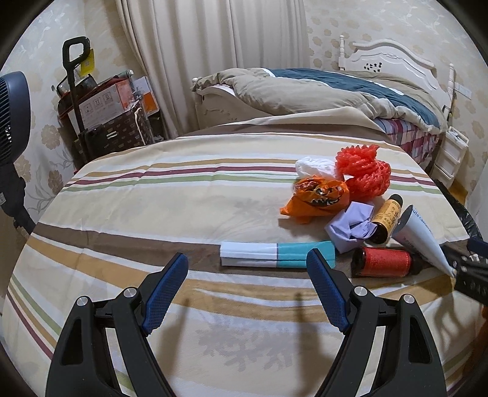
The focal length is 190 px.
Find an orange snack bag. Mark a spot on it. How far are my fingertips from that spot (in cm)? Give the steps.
Where the fingertips would meet: at (244, 254), depth ≈ 13.1 cm
Orange snack bag: at (316, 197), depth ≈ 15.1 cm
Forward = object depth - fingertip depth = 15.1 - 13.1 = 2.0 cm
Right of the fingertips ≈ 6.1 cm
Down from the fingertips ≈ -4.1 cm
Distance = √(forward² + right² + down²) = √(2.0² + 6.1² + (-4.1)²) = 7.6 cm
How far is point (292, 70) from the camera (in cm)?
145.2
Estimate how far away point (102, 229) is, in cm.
18.7
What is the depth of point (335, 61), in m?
1.765
